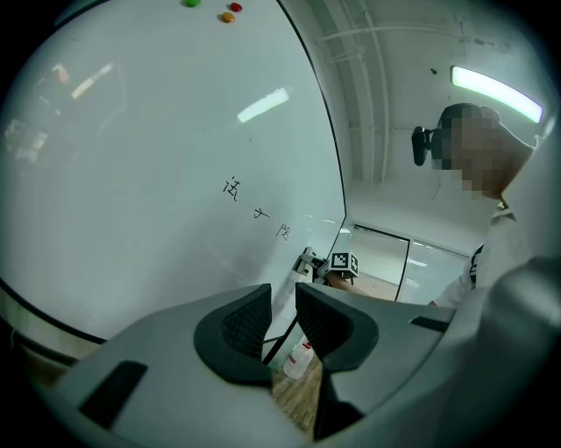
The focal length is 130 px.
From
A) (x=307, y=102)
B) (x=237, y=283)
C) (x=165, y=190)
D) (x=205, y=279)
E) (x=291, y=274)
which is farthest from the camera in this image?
(x=291, y=274)

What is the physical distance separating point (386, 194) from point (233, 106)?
2762mm

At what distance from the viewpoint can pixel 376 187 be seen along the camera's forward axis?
7.207ft

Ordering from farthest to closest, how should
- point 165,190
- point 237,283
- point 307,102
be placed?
point 307,102, point 237,283, point 165,190

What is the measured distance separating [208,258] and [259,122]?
28.8cm

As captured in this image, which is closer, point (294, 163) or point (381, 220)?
point (294, 163)

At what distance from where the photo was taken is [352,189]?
239.5 centimetres

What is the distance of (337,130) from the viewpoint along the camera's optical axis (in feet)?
4.722

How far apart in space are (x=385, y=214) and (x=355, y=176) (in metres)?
1.063

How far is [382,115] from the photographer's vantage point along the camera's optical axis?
4.331ft

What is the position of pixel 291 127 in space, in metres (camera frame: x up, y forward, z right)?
(0.249, 0.302, 0.024)

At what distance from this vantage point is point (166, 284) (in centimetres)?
16.6

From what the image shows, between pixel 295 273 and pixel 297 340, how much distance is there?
1607 mm

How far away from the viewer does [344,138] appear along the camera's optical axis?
1667 mm

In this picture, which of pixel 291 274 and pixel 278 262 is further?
pixel 291 274

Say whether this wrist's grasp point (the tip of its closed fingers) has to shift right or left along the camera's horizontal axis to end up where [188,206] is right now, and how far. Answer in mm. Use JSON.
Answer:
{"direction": "left", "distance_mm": 152}

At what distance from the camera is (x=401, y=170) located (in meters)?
1.810

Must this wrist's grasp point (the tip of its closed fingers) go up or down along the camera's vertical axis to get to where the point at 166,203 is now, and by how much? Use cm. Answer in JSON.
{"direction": "up", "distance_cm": 8.0}

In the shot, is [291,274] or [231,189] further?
[291,274]

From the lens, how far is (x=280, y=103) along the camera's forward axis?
0.252 meters

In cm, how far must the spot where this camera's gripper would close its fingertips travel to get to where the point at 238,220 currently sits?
18.4

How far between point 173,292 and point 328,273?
401 millimetres

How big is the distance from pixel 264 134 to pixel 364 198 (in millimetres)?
2521

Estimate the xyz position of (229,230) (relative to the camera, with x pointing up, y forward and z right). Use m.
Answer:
(-0.016, 0.244, -0.102)

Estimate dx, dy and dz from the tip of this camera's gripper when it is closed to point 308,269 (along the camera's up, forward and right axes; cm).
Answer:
(-13.6, 39.8, 9.9)

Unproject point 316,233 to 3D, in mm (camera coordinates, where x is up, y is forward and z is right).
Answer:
(-49, 576, 154)

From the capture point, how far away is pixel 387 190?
207.4 centimetres
